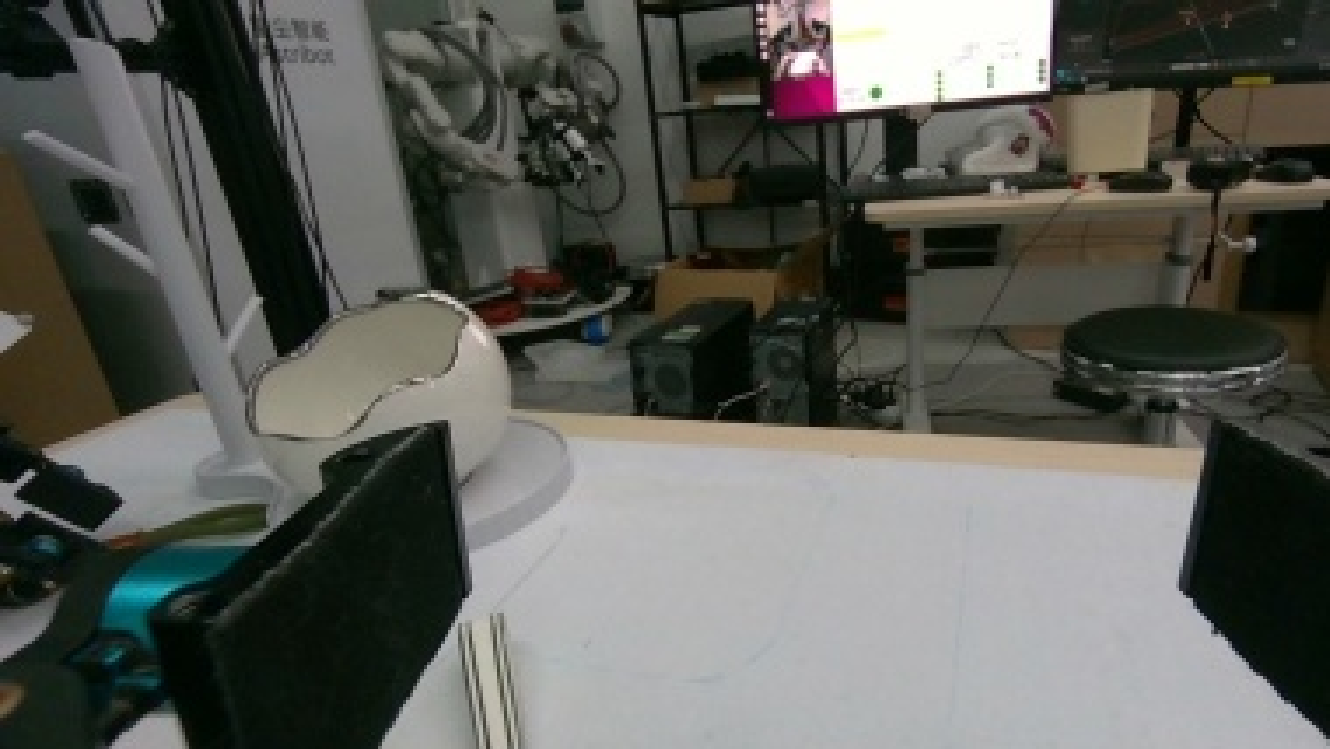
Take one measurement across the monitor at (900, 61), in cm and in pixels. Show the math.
Actual span ≈ 58.0 cm
Edges: (764, 61), (1048, 61)
Apparent span = 1048 - 764 = 284 px
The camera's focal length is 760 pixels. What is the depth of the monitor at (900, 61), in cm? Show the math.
Depth = focal length · actual span / apparent span = 760 · 58.0 / 284 = 155.2 cm
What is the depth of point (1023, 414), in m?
2.058
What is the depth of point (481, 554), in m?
0.386
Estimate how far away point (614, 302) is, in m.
3.061
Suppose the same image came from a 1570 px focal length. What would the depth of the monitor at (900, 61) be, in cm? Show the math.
Depth = focal length · actual span / apparent span = 1570 · 58.0 / 284 = 320.6 cm
